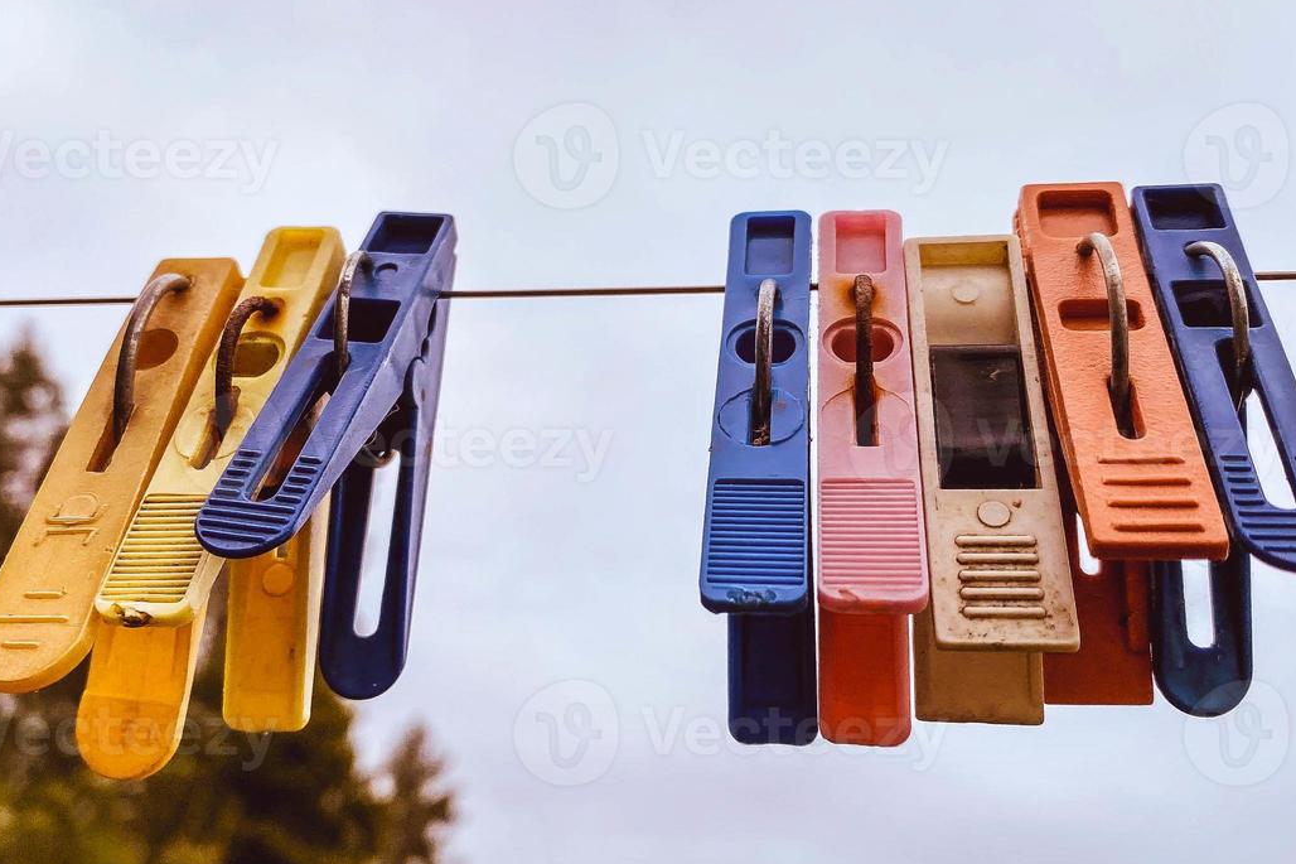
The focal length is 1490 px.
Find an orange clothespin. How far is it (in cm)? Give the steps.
Location: (866, 481)
Endpoints: (861, 217), (866, 744)
Size in pixels = √((866 − 861)² + (744 − 217)²) = 527 px
Physical size ≈ 7.0 cm
Distance = focal length × physical size ÷ size in pixels = 1490 × 7.0 ÷ 527 = 19.8 cm
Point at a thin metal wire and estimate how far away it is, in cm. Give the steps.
Location: (136, 342)
Endpoints: (116, 440), (163, 274)
Size in pixels = √((163 − 116)² + (440 − 274)²) = 173 px
Physical size ≈ 2.5 cm
Distance = focal length × physical size ÷ size in pixels = 1490 × 2.5 ÷ 173 = 21.5 cm
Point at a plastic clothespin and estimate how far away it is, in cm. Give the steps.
Location: (172, 542)
Endpoints: (130, 775), (290, 232)
Size in pixels = √((290 − 130)² + (775 − 232)²) = 566 px
Physical size ≈ 7.9 cm
Distance = focal length × physical size ÷ size in pixels = 1490 × 7.9 ÷ 566 = 20.8 cm
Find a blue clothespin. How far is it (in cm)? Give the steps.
Location: (764, 482)
Endpoints: (764, 213), (764, 741)
Size in pixels = 741 − 213 = 528 px
Physical size ≈ 7.2 cm
Distance = focal length × physical size ÷ size in pixels = 1490 × 7.2 ÷ 528 = 20.3 cm
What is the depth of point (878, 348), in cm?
21.4
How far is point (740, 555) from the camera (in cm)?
17.8
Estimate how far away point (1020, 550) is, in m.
0.179
